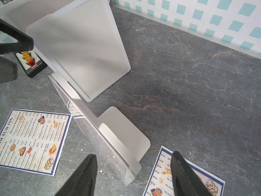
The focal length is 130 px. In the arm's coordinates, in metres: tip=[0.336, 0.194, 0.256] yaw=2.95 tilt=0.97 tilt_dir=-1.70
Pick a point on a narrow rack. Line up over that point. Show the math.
Narrow rack: at (109, 138)
Spot straight below the gripper: (136, 164)
Offset right in the image ≈ -0.028 m
Offset up in the image ≈ 0.024 m
Image right, in the arm's axes = (cos(yaw), sin(yaw)) = (cos(2.95), sin(2.95)) = (-0.982, 0.190)
Image up, in the arm's axes = (-sin(yaw), cos(yaw)) = (-0.190, -0.982)
Move = offset right × image right + offset up × image up = -0.028 × (-0.982, 0.190) + 0.024 × (-0.190, -0.982) = (0.023, -0.029) m
Goal = tip + move = (0.336, 0.194) + (0.023, -0.029) = (0.359, 0.165) m
Distance to move = √(0.023² + (-0.029)²) = 0.037 m
Lined up to begin with (within 0.02 m)? 0.037 ≥ 0.02, so no
